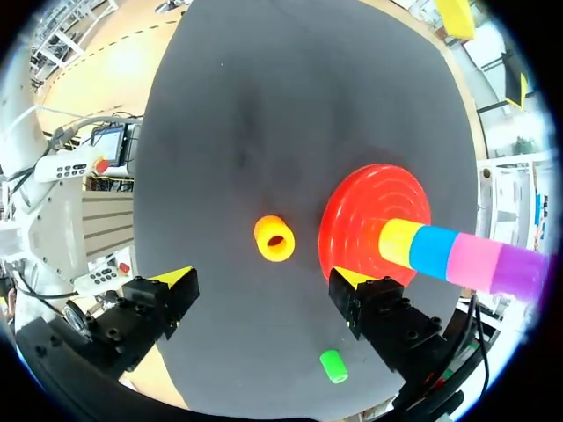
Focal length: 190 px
whats closer to the camera the orange cylinder at pixel (274, 237) or the point at (219, 188)
The orange cylinder at pixel (274, 237)

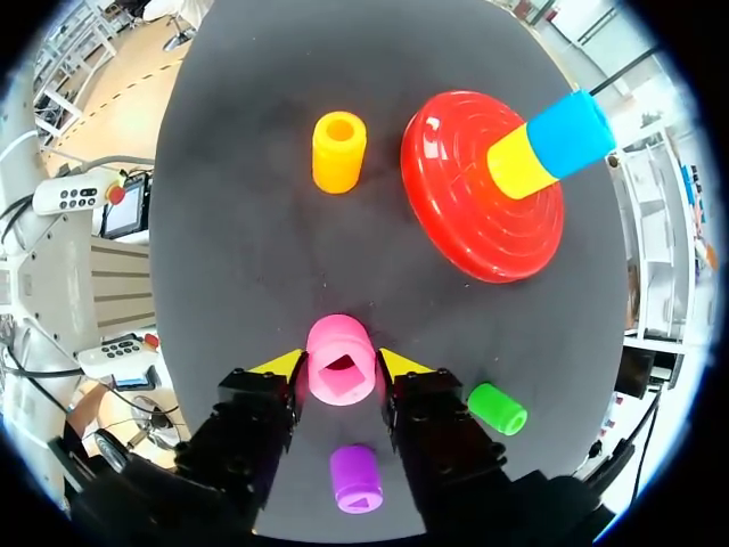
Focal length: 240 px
whats closer to the camera the pink cylinder at pixel (340, 362) or the green cylinder at pixel (498, 408)
The pink cylinder

